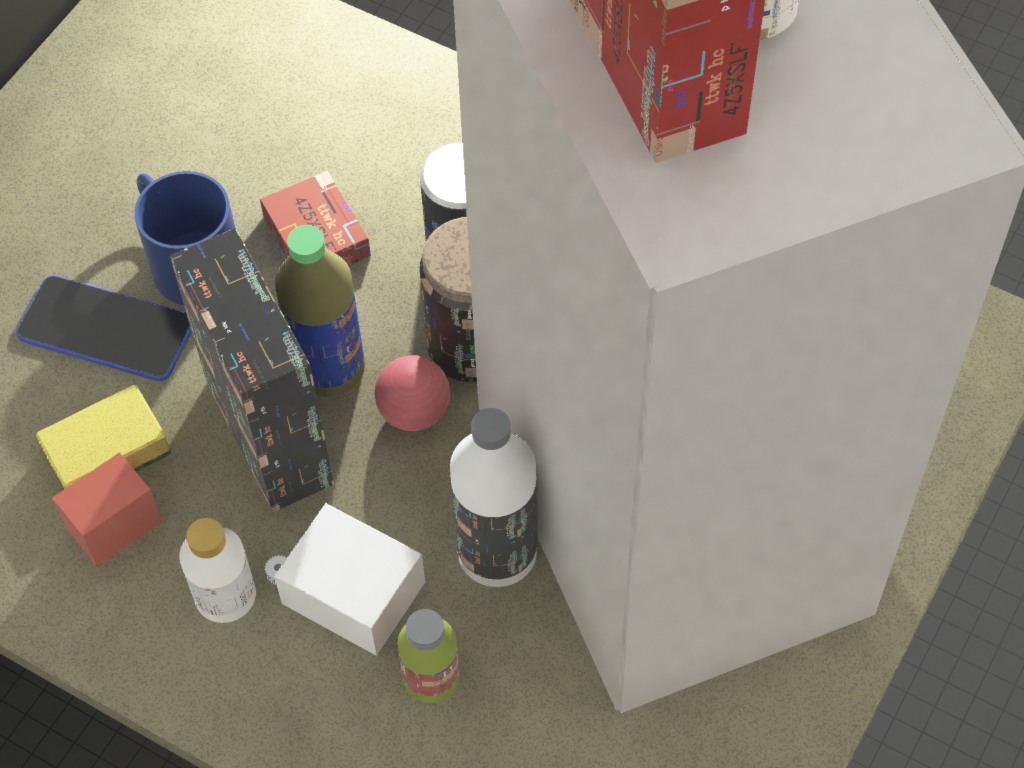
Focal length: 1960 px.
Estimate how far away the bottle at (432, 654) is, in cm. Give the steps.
Physical span ≈ 4.5 cm
Edge pixels: (400, 659), (457, 652)
Span in the image = √((457 - 400)² + (659 - 652)²) = 57 px
Distance from the camera = focal length × physical span / span in the image = 1960 × 4.5 / 57 = 154.7 cm
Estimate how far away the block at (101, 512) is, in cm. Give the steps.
Physical span ≈ 7.5 cm
Edge pixels: (71, 534), (145, 483)
Span in the image = √((145 - 71)² + (534 - 483)²) = 90 px
Distance from the camera = focal length × physical span / span in the image = 1960 × 7.5 / 90 = 163.3 cm
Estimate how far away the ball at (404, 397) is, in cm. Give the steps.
Physical span ≈ 6.5 cm
Edge pixels: (381, 414), (443, 372)
Span in the image = √((443 - 381)² + (414 - 372)²) = 75 px
Distance from the camera = focal length × physical span / span in the image = 1960 × 6.5 / 75 = 169.9 cm
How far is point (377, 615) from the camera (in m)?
1.60
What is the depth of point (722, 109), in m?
1.10
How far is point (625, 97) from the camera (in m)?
1.13
